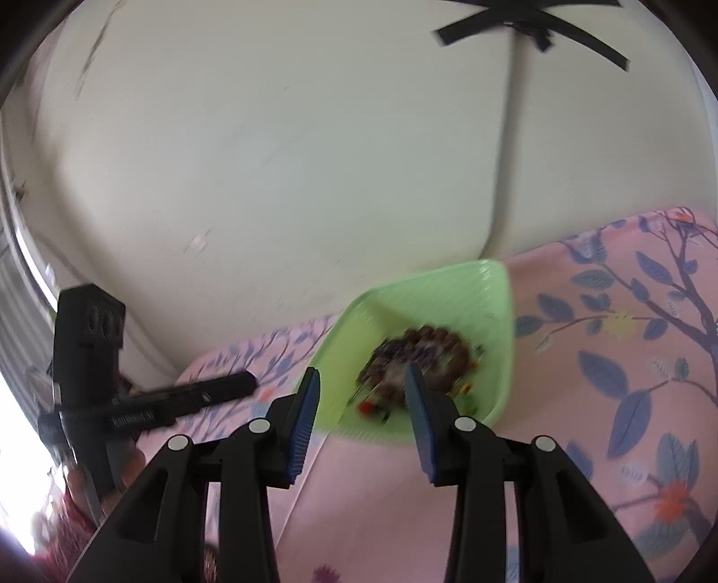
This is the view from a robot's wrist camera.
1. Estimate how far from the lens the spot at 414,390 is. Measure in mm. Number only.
100
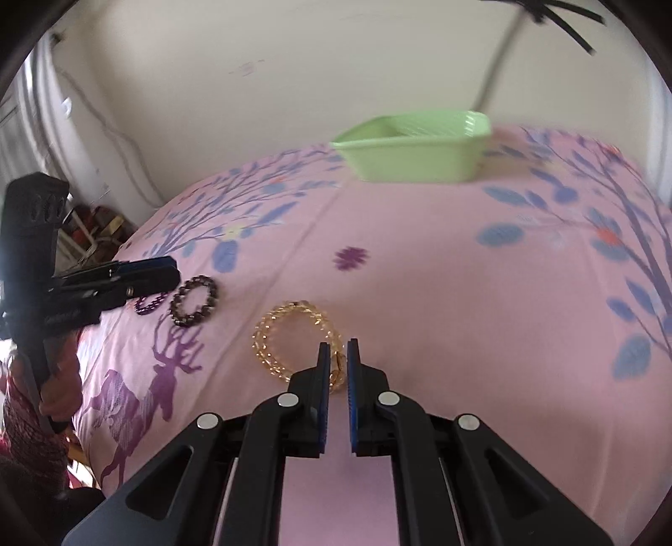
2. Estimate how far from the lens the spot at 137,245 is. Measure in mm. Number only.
455
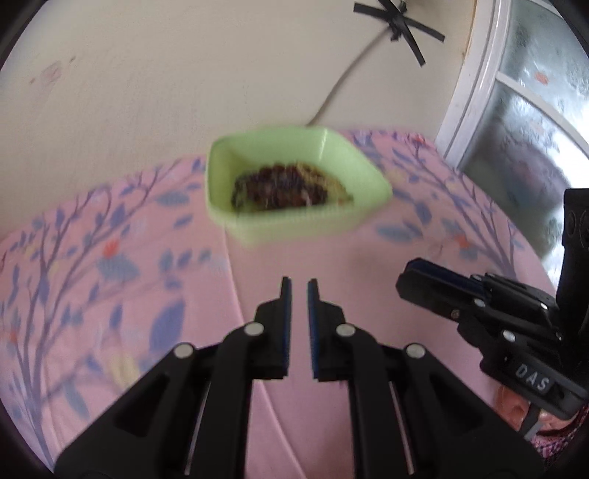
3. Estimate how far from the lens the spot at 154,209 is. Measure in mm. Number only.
239
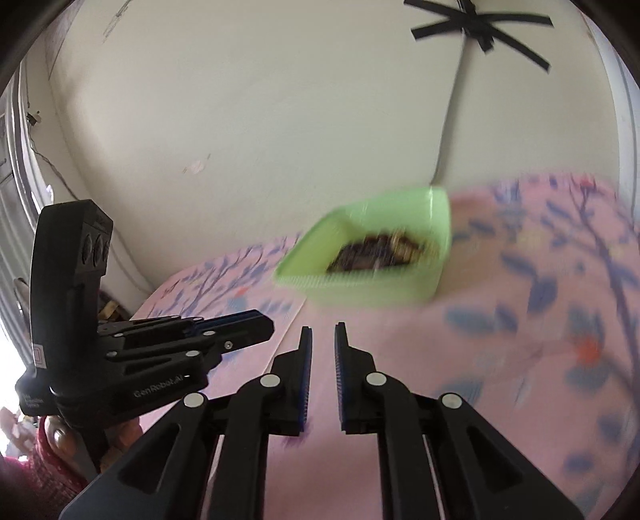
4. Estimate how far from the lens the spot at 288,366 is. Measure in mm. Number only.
90
